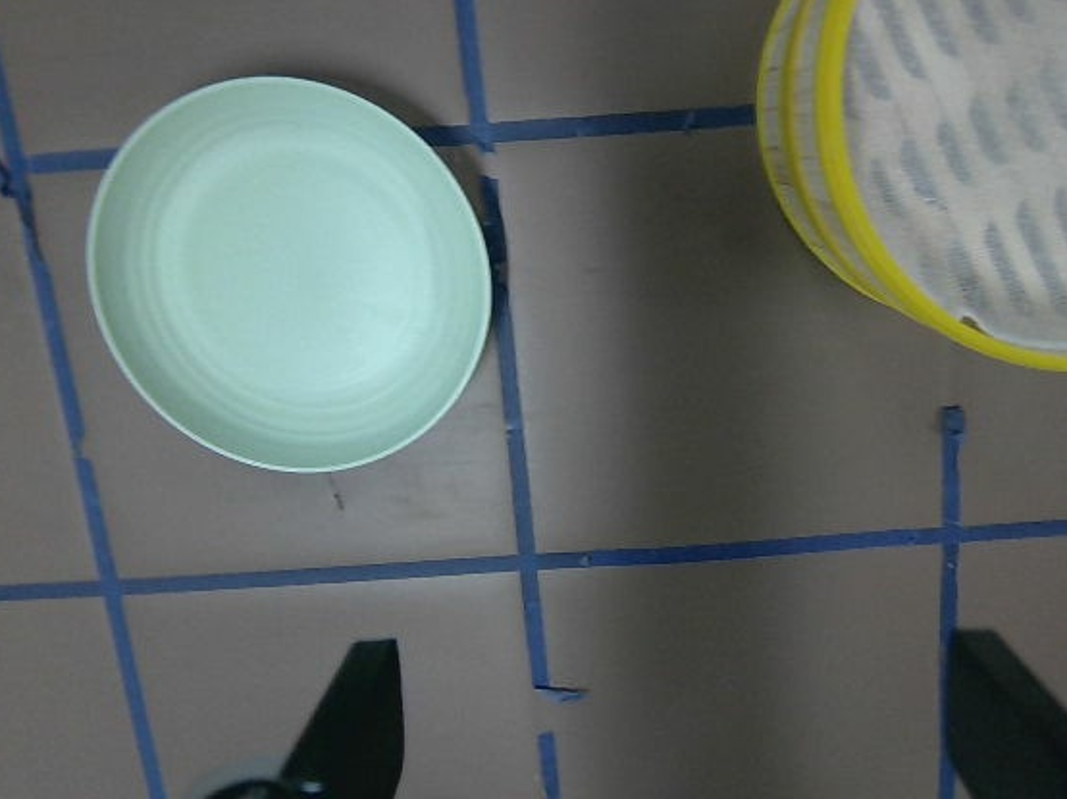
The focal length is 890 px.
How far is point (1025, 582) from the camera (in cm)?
51.5
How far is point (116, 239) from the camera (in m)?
0.449
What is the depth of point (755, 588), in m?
0.514
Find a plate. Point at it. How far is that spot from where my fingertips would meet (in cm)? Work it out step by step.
Where the fingertips would meet: pixel (667, 660), depth: about 16.0 cm
Plate: pixel (291, 270), depth: about 46.5 cm
Ahead = object depth - fingertip depth = 46.5 - 16.0 = 30.5 cm
Right of the fingertips: about -17.2 cm
Down from the fingertips: about -9.4 cm
Straight-line distance = sqrt(ahead^2 + right^2 + down^2) = sqrt(30.5^2 + (-17.2)^2 + (-9.4)^2) = 36.3 cm
